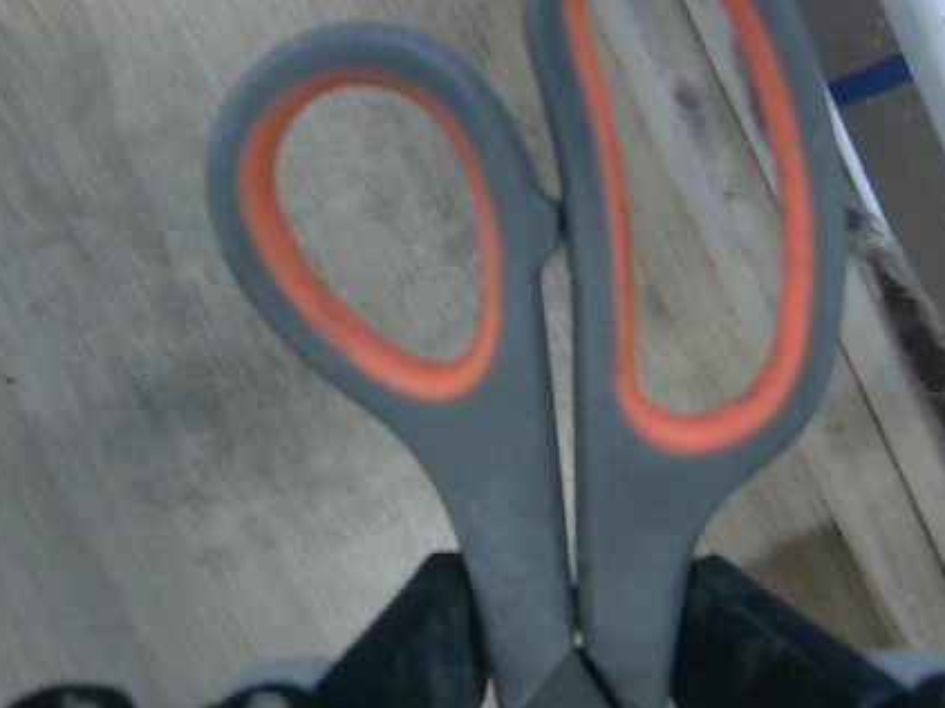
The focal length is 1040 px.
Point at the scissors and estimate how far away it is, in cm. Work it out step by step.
Location: (473, 415)
Endpoints: (392, 428), (836, 154)
Size in pixels = √((836 - 392)² + (428 - 154)²) = 522 px
Physical size ≈ 6.7 cm
Distance = focal length × physical size / size in pixels = 1040 × 6.7 / 522 = 13.3 cm
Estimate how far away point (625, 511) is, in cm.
13.0
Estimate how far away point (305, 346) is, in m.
0.14
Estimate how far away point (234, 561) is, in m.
0.24
